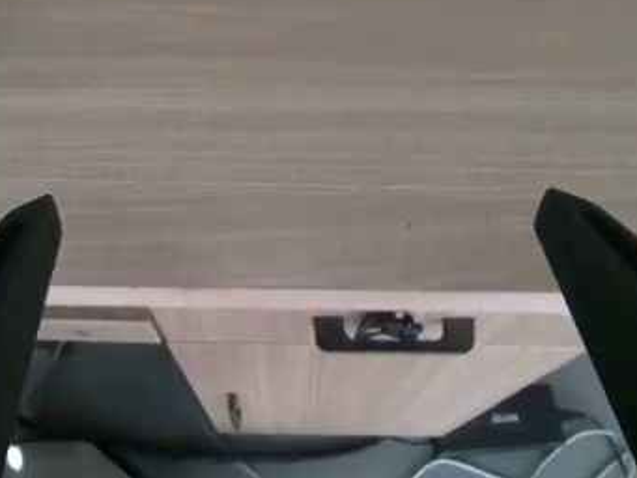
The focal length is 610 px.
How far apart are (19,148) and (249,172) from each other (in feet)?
0.48

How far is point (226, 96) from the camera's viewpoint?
397 mm

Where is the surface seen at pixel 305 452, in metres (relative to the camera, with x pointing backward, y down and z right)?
(-0.919, 0.324, -0.021)

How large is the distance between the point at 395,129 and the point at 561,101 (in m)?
0.12

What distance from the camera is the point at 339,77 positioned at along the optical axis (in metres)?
0.41

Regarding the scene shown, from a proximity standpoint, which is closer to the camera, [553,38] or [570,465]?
[553,38]

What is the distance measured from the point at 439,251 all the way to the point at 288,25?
19.2 centimetres

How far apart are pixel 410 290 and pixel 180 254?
0.13 meters

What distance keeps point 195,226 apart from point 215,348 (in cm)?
18.2

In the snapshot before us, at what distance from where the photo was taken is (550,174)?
15.85 inches

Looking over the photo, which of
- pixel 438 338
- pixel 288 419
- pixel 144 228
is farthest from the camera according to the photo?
pixel 288 419

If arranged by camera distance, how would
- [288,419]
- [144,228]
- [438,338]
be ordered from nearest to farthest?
1. [144,228]
2. [438,338]
3. [288,419]

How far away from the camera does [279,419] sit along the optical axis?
2.586 feet

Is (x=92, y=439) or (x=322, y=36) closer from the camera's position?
(x=322, y=36)

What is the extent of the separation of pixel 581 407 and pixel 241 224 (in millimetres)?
825

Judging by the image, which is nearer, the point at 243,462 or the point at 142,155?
the point at 142,155

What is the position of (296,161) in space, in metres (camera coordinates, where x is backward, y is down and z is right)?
(-0.382, -0.048, -0.015)

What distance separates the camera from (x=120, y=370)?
3.118ft

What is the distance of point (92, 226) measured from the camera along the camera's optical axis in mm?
346

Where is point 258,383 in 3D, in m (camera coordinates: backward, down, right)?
(-0.615, 0.147, -0.061)

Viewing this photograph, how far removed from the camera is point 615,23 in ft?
1.51

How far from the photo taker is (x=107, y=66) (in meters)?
0.40

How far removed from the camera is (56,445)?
846 millimetres
